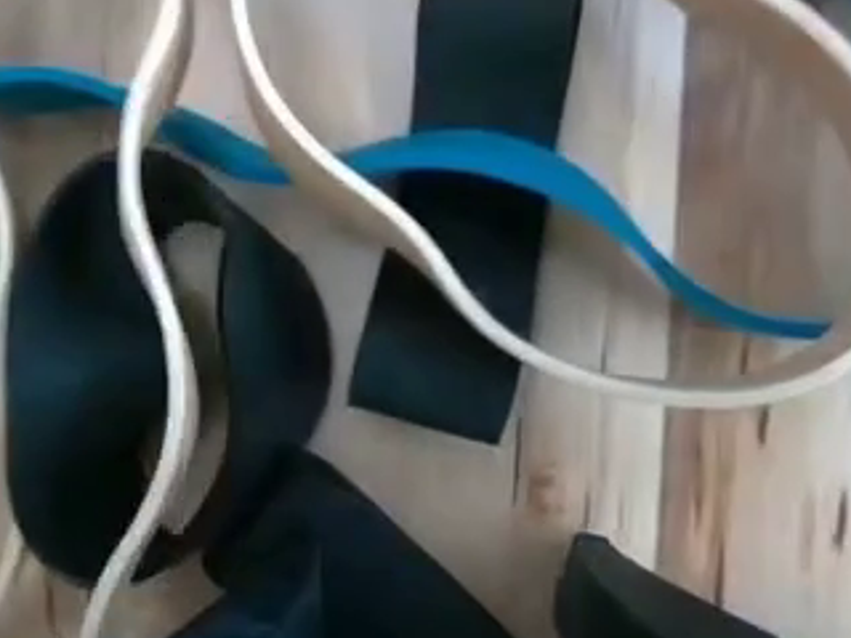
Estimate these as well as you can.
1. how should u move the fingers to reach the dark strip at column 498, row 17 (side, height, depth)
(Unit: cm) No need to be exact. Reply in plain English.
1 centimeter to the right, 7 centimeters up and 2 centimeters forward to reach the dark strip at column 498, row 17.
